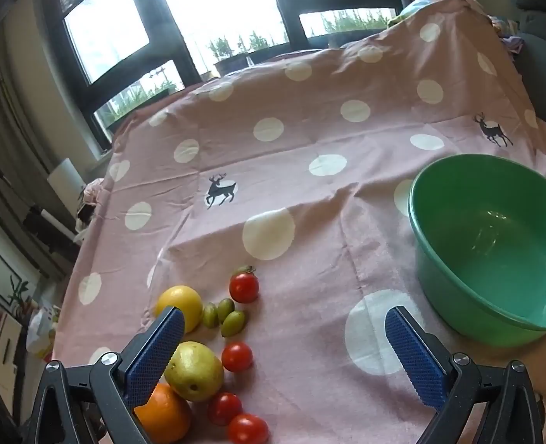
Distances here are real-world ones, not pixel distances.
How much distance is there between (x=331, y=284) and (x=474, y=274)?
15.0cm

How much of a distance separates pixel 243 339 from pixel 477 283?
0.238m

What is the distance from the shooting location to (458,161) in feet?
0.651

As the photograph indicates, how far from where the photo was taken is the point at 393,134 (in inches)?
15.88

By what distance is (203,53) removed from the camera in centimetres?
100.6

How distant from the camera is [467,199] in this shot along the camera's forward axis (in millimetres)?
205

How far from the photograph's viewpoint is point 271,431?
5.33 inches

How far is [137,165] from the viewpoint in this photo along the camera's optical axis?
0.526 m

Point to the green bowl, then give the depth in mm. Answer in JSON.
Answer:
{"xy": [434, 221], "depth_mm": 211}

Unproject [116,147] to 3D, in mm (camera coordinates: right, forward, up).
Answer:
(-453, 564, 223)

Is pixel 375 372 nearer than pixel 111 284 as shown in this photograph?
Yes

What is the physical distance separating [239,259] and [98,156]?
1.313 m

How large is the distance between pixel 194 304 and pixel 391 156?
363mm

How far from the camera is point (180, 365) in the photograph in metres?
0.159

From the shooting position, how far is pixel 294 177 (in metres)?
0.400

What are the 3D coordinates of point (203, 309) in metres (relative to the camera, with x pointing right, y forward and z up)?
(-0.078, 0.244, -0.095)

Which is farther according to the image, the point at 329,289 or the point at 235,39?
the point at 235,39

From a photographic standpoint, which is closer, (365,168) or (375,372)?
(375,372)
